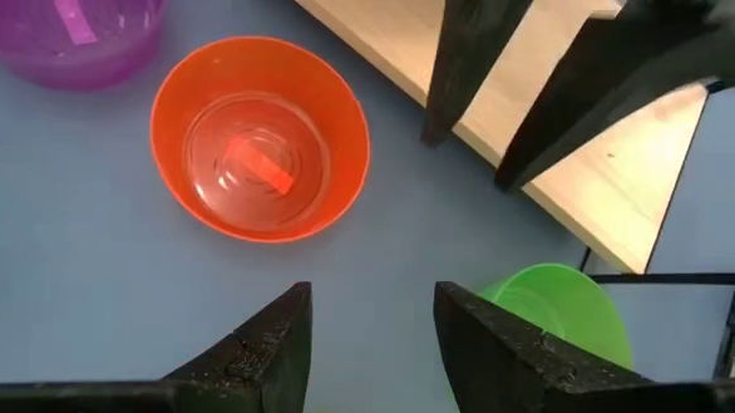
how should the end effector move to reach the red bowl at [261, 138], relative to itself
Left: 2.3 in, up: 0.9 in, forward: 6.5 in
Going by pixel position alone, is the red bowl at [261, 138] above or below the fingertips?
Above
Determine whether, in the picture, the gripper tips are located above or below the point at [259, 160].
Below
